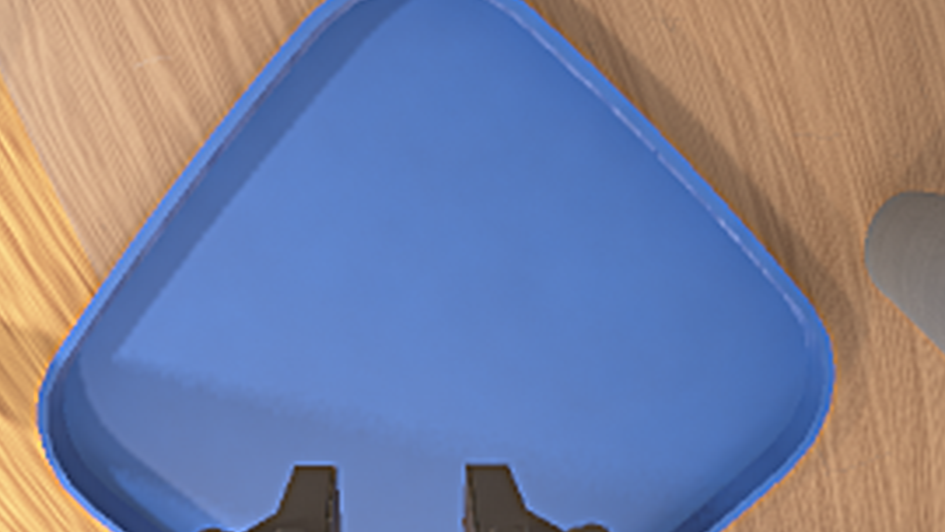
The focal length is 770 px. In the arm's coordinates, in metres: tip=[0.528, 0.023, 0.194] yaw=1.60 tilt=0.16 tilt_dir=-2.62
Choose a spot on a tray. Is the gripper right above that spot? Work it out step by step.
Tray: pixel (435, 309)
Where the gripper would land: (430, 276)
Error right in the picture ≈ 0.002 m
Error up in the picture ≈ -0.015 m
Picture right, in the arm's axes = (cos(yaw), sin(yaw)) = (cos(1.60), sin(1.60)) = (-0.029, 1.000)
Picture up, in the arm's axes = (-sin(yaw), cos(yaw)) = (-1.000, -0.029)
Move = error right * picture right + error up * picture up = 0.002 * (-0.029, 1.000) + (-0.015) * (-1.000, -0.029) = (0.015, 0.002) m
New position = tip + move = (0.528, 0.023) + (0.015, 0.002) = (0.543, 0.025) m
Distance to move = sqrt(0.015^2 + 0.002^2) = 0.015 m
Lined up (within 0.02 m)? 0.015 < 0.02, so yes
